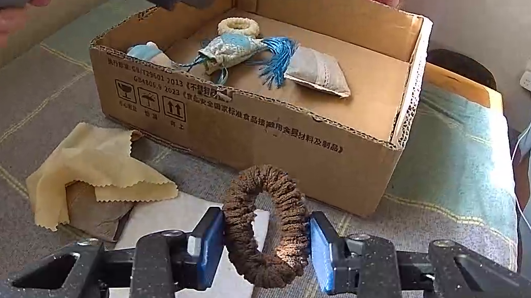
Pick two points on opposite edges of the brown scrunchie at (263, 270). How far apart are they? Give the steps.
Physical size ≈ 4.8 cm
Opposite edges: (264, 165), (267, 287)
Size in the image = √((267 - 264)² + (287 - 165)²) = 122 px
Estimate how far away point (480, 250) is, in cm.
25.2
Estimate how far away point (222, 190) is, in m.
0.286
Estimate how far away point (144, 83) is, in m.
0.277
